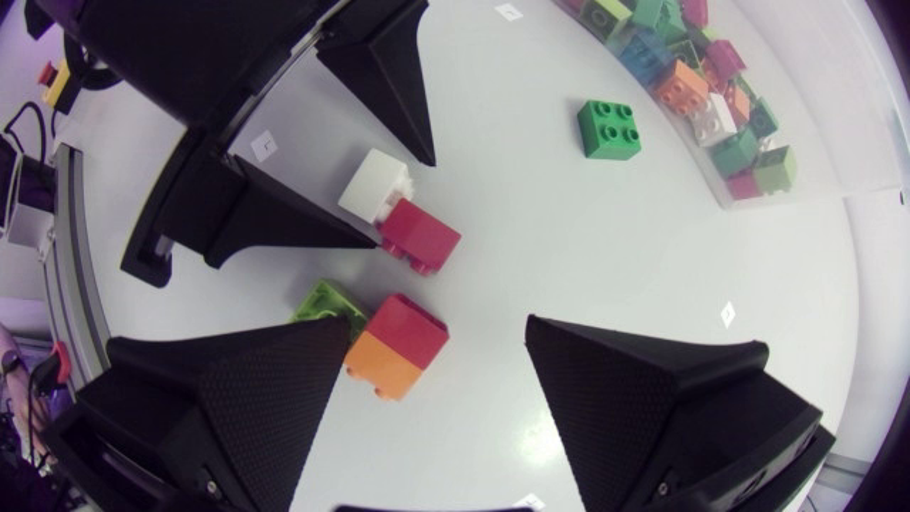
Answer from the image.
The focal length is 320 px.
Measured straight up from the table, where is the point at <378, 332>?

3.1 cm.

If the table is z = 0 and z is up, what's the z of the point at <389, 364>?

3.1 cm.

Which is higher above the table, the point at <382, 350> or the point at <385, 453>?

The point at <382, 350>.

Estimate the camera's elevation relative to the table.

16.9 cm.

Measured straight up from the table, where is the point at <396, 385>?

3.1 cm.

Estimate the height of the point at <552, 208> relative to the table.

0.0 cm.

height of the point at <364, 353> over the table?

3.1 cm.

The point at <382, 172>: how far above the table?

3.1 cm.

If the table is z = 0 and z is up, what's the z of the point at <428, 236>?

3.1 cm.

